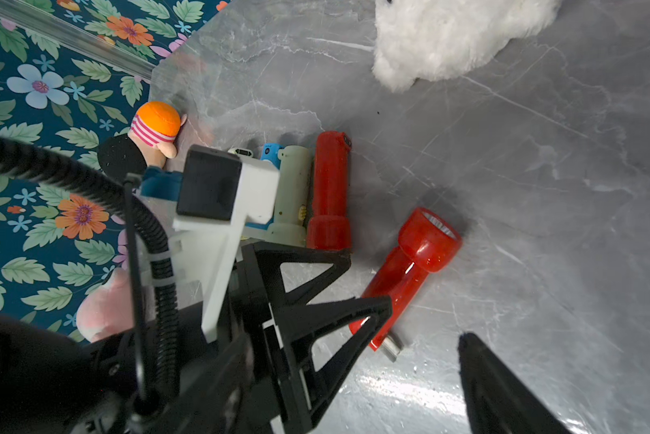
The grey metal plug seen at (391,350) within 10 cm of the fingers' ends?
No.
how far forward along the gripper's pointing direction is the red flashlight seen at (406,277) relative to the finger tips
Reply in plain English.
Approximately 10.8 cm.
How far across, left or right, is the red flashlight seen at (406,277) from the jaws? Reply in plain English.
My estimate is 4.5 cm right.
